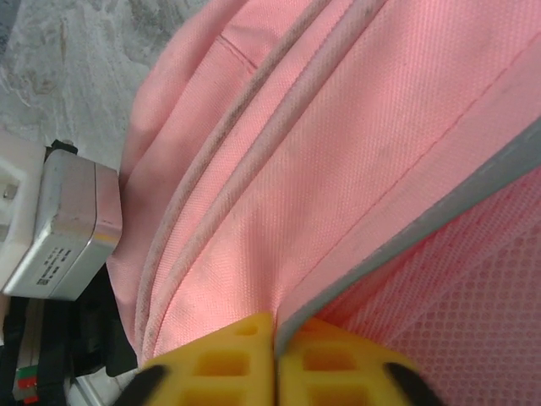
[request] From where this photo was taken, how far away is the bag at x=279, y=169? Measure in centimeters. Answer in a sentence.
[reply] It's about 9.1 cm away.
[request] I want to know how far the spot at x=391, y=364 is from the camera. Measure in centimeters. Tell me briefly.
[reply] Roughly 6.3 cm.
[request] Camera distance of the spot at x=444, y=289? Measure in centimeters. Answer in a sentence.
[reply] The camera is 8.3 cm from the spot at x=444, y=289.
